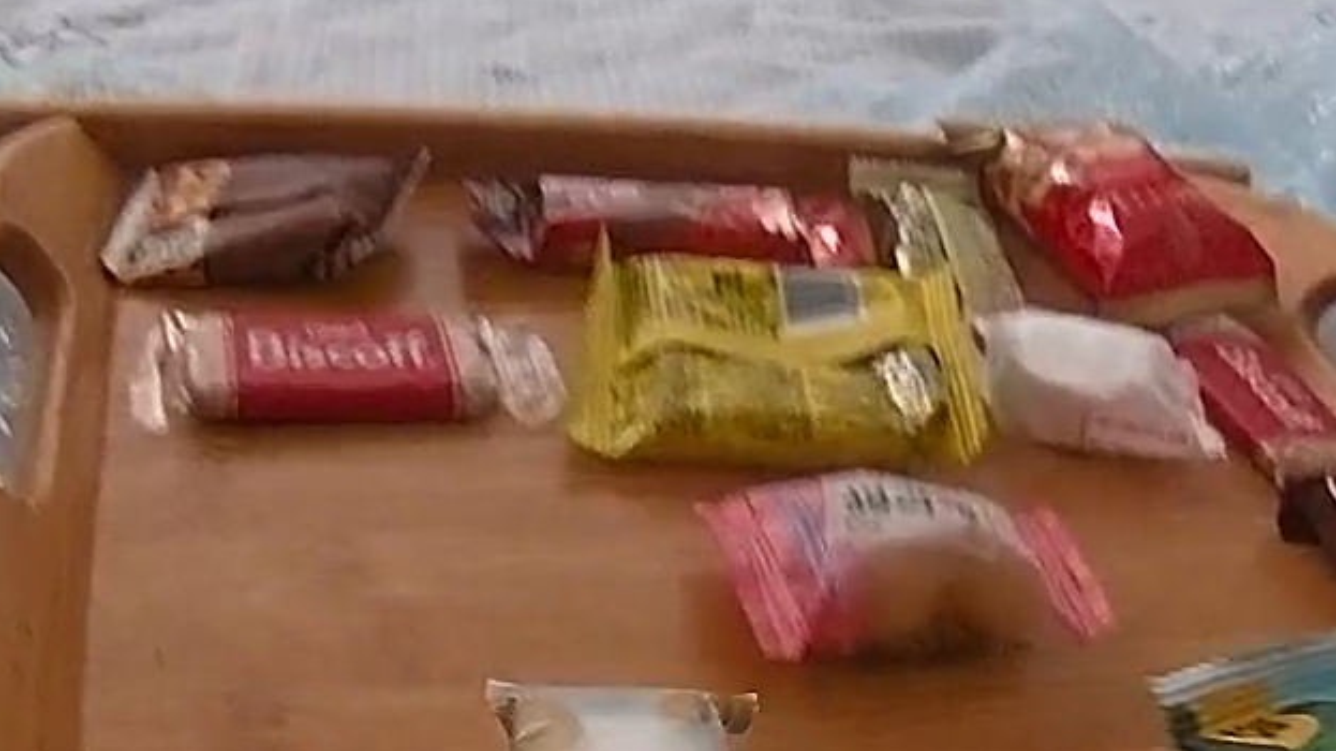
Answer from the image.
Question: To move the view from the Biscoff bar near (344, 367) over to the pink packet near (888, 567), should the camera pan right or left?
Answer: Right

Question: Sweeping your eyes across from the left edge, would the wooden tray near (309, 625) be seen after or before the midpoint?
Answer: Before

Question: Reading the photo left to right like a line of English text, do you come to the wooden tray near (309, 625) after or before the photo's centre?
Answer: Before

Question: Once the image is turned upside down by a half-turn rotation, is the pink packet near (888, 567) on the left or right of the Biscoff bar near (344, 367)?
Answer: Left

